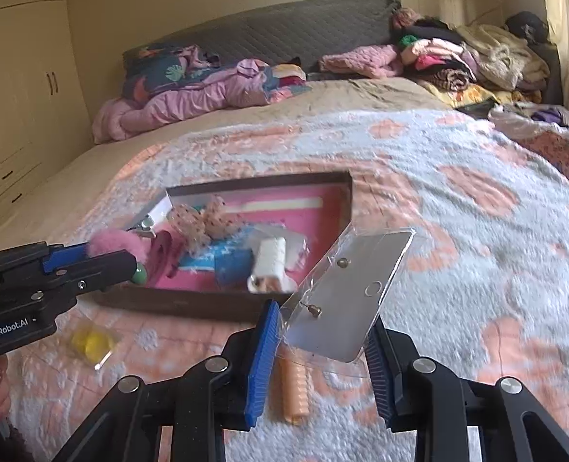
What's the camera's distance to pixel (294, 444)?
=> About 15.7 centimetres.
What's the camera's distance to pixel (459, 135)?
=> About 54.1 centimetres.
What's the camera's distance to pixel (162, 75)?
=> About 130.1 centimetres.
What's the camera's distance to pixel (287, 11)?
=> About 165.4 centimetres.
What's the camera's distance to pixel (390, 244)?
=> About 13.2 centimetres.
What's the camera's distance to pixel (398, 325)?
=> About 21.1 centimetres.
